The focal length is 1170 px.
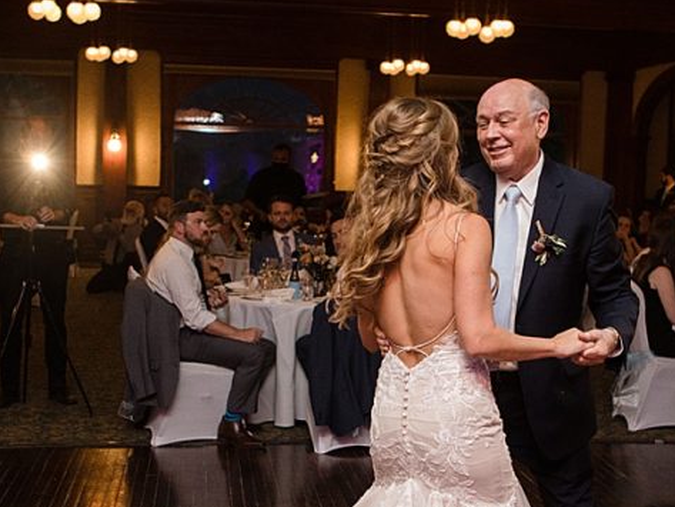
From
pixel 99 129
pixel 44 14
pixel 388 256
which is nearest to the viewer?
pixel 388 256

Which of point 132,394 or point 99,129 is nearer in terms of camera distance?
point 132,394

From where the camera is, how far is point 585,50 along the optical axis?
56.5 feet

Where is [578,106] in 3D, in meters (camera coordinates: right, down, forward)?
(3.95, -2.40, 19.06)

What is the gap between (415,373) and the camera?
2676 millimetres

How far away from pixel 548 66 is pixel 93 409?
488 inches

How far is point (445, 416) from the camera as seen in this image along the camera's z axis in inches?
104

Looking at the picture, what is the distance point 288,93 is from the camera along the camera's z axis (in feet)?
65.7

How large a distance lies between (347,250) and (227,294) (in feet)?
14.2

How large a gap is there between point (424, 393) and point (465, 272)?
33 cm

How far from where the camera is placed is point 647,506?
16.5 ft

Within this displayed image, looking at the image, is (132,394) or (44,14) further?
(44,14)

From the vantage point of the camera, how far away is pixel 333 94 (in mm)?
19197

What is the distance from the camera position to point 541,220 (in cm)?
278

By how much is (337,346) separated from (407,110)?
11.6ft

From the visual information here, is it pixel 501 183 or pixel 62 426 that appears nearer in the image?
pixel 501 183

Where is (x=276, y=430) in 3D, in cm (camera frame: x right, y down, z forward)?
(-34, 100, 660)

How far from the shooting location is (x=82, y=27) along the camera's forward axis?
58.6ft

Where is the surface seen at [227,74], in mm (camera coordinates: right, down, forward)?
(-1746, -2853, 19209)

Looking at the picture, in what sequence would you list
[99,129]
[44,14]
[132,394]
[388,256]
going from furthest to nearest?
[99,129], [44,14], [132,394], [388,256]

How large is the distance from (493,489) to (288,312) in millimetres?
3840

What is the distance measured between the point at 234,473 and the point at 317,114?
1490 centimetres

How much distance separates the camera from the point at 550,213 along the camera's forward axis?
9.11 ft
